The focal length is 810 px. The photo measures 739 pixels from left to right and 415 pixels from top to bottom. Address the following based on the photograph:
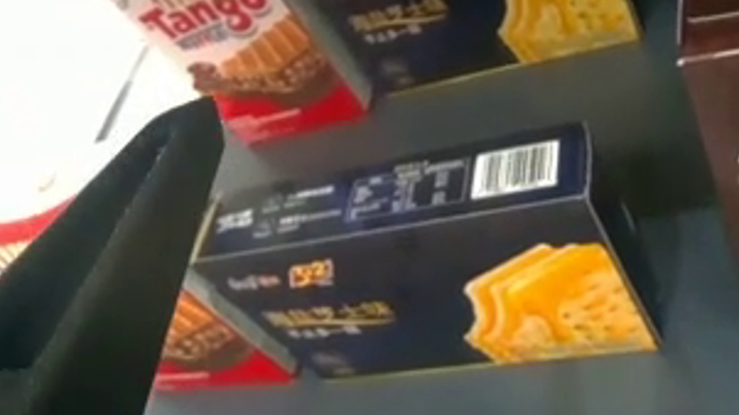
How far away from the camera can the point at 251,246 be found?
31.5 centimetres

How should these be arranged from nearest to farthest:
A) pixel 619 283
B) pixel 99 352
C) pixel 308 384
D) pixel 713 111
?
pixel 99 352 < pixel 713 111 < pixel 619 283 < pixel 308 384

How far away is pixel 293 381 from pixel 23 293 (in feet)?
1.053

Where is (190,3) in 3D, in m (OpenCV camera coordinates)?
(-0.097, -0.113, 0.456)

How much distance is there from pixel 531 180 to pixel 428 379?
0.140 meters

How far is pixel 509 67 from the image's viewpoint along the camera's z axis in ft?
1.548

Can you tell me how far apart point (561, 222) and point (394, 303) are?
0.284 ft

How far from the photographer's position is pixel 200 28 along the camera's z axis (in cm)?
47.0

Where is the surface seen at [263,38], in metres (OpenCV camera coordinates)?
(-0.058, -0.097, 0.468)

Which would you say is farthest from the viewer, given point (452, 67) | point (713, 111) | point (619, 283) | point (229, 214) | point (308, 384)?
point (452, 67)

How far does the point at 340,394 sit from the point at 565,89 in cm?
20.4

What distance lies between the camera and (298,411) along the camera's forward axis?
1.302ft

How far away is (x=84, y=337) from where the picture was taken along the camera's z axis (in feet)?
0.309

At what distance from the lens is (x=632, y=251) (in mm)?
298

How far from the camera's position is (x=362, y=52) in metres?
0.486

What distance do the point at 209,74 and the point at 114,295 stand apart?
0.415 metres

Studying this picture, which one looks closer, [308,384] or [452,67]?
[308,384]

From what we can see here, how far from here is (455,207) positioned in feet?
0.898

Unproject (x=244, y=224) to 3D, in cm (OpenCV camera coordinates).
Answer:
(-4.8, 0.6, 32.4)

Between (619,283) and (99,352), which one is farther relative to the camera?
(619,283)

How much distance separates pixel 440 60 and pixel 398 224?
218 millimetres

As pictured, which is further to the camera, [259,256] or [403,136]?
[403,136]

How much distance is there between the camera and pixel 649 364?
319 mm
